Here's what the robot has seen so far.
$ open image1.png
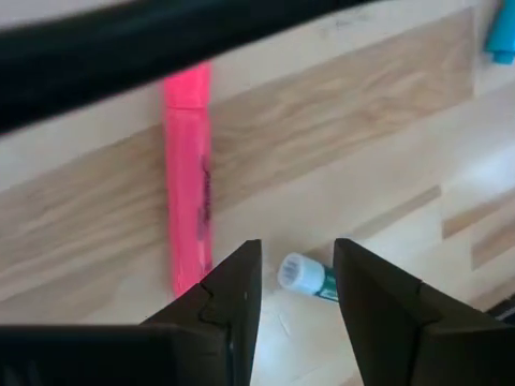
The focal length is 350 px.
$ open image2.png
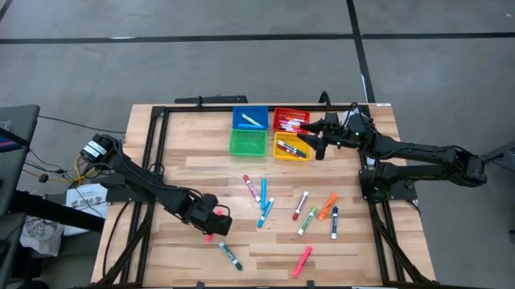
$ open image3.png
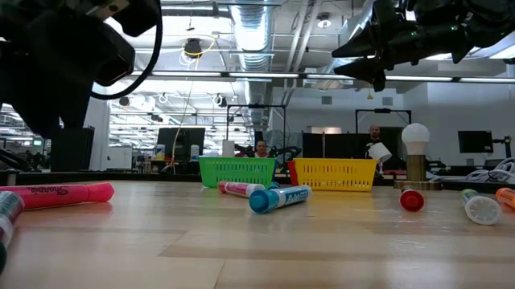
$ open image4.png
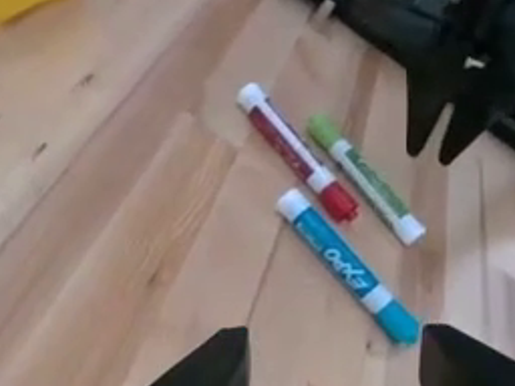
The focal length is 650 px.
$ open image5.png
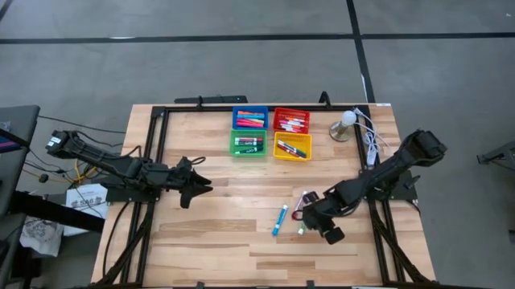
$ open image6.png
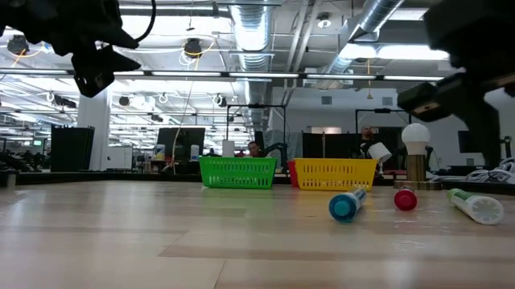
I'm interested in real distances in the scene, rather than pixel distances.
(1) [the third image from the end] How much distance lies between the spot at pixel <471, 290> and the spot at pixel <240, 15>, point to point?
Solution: The distance is about 11.8 inches.
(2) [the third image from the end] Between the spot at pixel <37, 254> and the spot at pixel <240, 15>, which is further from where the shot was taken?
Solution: My answer is the spot at pixel <240, 15>.
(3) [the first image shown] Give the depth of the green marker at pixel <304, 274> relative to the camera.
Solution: Its depth is about 6.8 inches.
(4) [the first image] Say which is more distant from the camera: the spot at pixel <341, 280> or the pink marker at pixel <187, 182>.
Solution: The pink marker at pixel <187, 182>.
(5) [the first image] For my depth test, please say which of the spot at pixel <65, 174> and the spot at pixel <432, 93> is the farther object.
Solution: Looks like the spot at pixel <432, 93>.
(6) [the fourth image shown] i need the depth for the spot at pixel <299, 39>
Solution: 23.9 inches.
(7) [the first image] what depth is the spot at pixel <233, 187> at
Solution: 6.2 inches.
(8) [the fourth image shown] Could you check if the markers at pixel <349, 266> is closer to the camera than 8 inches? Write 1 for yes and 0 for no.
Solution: 0
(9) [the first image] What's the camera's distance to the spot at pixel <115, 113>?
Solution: The camera is 5.1 inches from the spot at pixel <115, 113>.
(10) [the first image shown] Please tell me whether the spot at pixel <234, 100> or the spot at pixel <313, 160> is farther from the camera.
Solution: That's the spot at pixel <313, 160>.
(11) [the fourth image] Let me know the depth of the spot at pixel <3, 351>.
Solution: About 10.5 inches from the camera.
